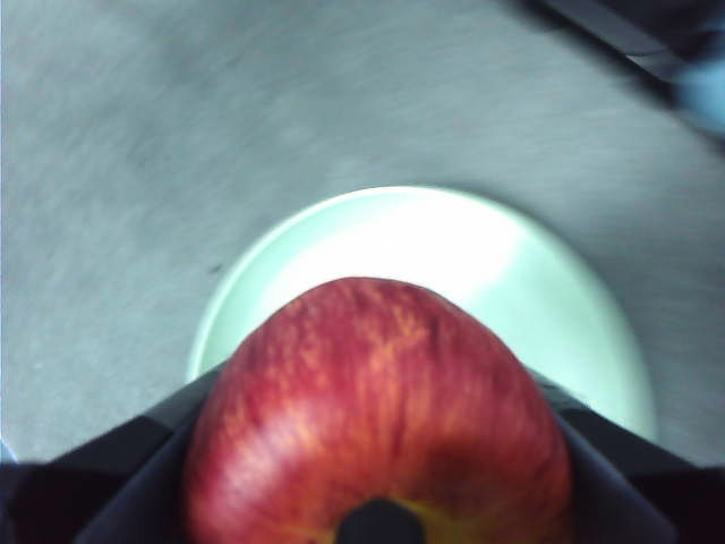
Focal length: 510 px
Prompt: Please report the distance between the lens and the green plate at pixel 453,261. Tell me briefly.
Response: Estimated at 25.0 cm.

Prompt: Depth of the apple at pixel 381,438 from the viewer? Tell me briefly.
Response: Somewhere near 7.8 cm.

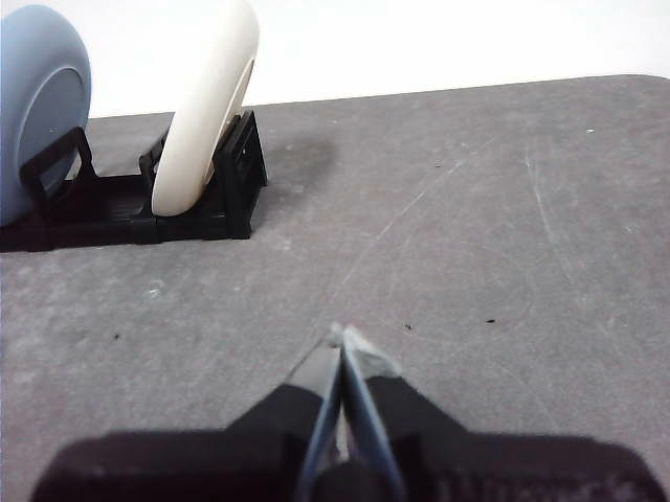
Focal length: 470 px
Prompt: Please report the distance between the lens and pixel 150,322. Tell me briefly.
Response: Estimated at 33.1 cm.

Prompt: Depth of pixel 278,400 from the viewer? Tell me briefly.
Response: Somewhere near 8.9 cm.

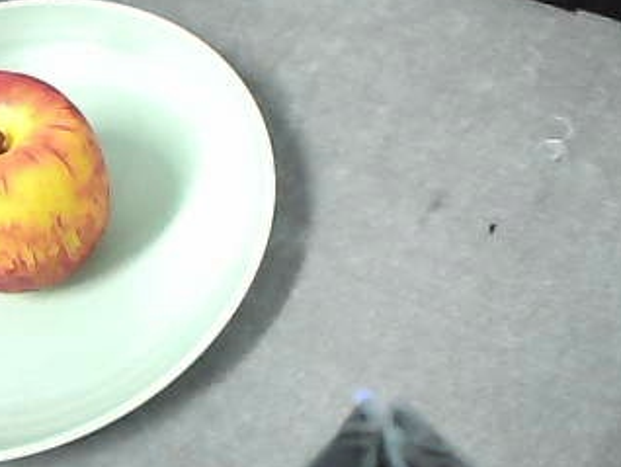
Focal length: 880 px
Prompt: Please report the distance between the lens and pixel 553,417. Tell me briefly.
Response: Estimated at 30.6 cm.

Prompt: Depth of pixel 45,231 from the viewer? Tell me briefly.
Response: Somewhere near 30.2 cm.

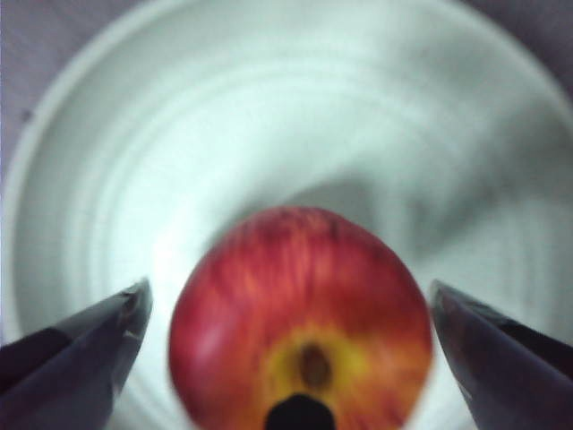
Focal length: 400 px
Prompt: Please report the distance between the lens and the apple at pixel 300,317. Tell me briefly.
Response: Estimated at 8.4 cm.

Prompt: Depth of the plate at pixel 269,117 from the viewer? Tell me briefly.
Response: Somewhere near 14.4 cm.

